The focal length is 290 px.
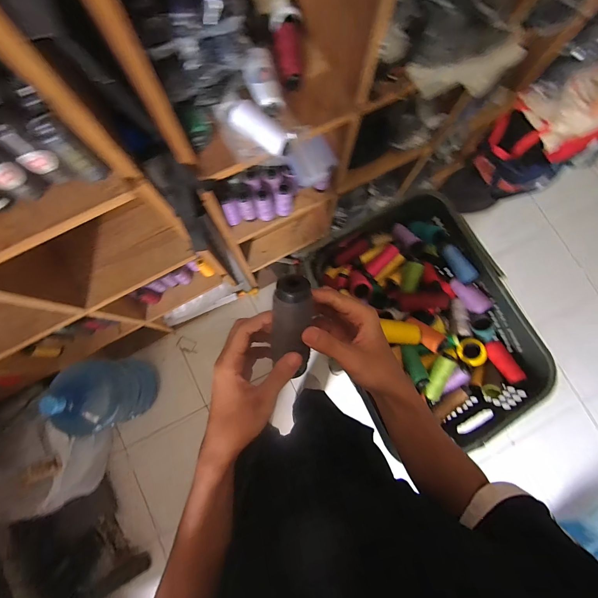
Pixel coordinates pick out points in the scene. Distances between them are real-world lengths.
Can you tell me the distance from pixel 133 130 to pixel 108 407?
961 millimetres

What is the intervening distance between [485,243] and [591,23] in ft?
3.539

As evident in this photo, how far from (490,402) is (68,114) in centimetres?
95.2

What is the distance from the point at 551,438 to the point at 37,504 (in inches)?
80.64

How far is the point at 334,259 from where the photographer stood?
74.7 cm

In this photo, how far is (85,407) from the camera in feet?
3.261

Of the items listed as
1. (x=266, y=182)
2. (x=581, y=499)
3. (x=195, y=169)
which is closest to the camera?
(x=195, y=169)

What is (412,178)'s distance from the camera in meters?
1.053

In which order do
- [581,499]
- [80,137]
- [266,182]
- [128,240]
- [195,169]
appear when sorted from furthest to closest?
[581,499]
[128,240]
[266,182]
[195,169]
[80,137]

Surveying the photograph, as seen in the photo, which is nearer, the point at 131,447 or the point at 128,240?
the point at 128,240

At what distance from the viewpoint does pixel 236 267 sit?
1242mm

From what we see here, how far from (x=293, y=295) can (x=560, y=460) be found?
5.558 feet

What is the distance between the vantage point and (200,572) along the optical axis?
0.272 m

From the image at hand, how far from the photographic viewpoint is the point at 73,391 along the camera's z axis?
1027 mm

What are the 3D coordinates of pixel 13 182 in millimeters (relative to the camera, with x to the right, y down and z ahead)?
(-415, -170, 420)

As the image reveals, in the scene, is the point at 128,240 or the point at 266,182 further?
the point at 128,240

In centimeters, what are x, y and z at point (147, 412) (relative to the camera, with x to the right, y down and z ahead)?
(-70.2, 52.9, 134.1)

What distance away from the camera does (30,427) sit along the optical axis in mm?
1014

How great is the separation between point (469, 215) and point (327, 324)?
1725 mm

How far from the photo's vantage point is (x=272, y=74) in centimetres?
51.9

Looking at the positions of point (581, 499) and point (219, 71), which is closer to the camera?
point (219, 71)

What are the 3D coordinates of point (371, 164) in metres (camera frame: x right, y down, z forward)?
(0.209, -0.387, 0.834)

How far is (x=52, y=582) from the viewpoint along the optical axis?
1054 millimetres
